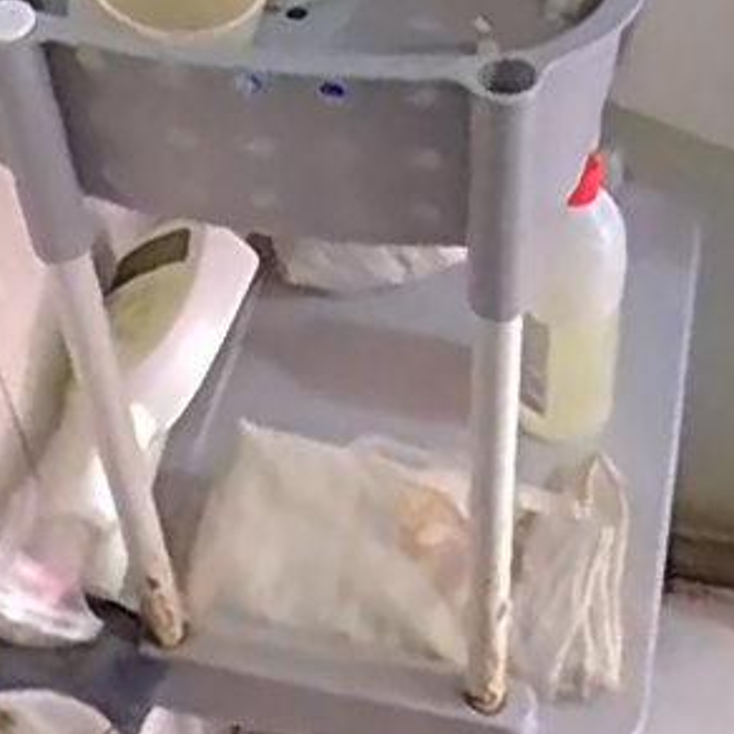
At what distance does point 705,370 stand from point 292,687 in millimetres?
661

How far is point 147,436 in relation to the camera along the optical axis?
0.817 m

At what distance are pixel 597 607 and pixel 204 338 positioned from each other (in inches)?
10.06

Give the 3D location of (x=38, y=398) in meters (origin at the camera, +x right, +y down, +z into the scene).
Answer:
(-0.170, 0.016, 0.798)

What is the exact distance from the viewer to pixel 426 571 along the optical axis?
2.763ft

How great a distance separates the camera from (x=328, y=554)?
2.773 feet

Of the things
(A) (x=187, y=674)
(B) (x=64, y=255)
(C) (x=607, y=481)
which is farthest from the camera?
(C) (x=607, y=481)

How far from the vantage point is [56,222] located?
57.6 centimetres

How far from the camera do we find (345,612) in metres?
0.831

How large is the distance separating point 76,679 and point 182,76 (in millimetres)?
370

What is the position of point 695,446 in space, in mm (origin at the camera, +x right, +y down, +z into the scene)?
(298, 72, 1417)

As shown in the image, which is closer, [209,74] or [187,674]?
[209,74]

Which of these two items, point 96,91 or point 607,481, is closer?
point 96,91

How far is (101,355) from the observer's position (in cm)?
65.4

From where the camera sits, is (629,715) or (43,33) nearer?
(43,33)

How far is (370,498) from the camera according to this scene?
0.864m

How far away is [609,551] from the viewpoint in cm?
86.3

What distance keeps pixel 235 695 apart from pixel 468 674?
0.124 metres

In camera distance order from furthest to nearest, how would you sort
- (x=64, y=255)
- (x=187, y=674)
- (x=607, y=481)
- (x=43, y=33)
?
1. (x=607, y=481)
2. (x=187, y=674)
3. (x=64, y=255)
4. (x=43, y=33)

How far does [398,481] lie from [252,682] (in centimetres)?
14.1

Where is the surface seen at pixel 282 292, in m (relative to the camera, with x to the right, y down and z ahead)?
(-0.054, -0.048, 0.989)

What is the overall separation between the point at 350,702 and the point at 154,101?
0.390 metres

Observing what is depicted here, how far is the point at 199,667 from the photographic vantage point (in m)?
0.812
